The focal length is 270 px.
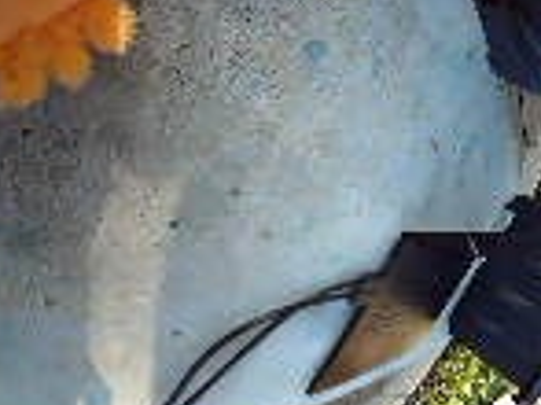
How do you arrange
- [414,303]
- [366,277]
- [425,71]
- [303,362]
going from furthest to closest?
1. [414,303]
2. [303,362]
3. [366,277]
4. [425,71]

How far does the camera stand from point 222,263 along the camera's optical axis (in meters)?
0.174

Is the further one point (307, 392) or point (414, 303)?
point (414, 303)

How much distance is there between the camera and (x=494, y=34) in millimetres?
394

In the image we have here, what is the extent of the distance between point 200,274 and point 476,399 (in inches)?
188.08

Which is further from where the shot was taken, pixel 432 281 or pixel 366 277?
pixel 432 281

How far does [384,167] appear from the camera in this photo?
0.221 m

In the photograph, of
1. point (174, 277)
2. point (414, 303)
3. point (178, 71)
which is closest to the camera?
point (178, 71)

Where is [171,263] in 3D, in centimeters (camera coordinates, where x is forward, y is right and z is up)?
(15.6, -5.7, -3.3)

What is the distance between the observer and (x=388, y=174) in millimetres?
228

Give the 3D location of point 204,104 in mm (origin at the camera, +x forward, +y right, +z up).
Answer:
(133, -34, 47)

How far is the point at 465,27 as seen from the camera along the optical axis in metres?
0.213

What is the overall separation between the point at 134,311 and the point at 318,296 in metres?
0.142

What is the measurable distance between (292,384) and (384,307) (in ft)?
0.474

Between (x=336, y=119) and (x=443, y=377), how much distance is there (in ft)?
14.824

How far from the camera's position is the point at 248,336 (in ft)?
0.708

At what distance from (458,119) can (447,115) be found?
32 millimetres

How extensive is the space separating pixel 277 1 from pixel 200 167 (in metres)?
0.095

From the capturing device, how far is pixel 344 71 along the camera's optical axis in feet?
0.542

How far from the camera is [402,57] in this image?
0.607ft

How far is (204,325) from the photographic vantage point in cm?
18.6

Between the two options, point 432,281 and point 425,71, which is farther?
point 432,281

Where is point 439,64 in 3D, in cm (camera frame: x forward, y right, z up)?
(21.2, 15.2, 13.3)
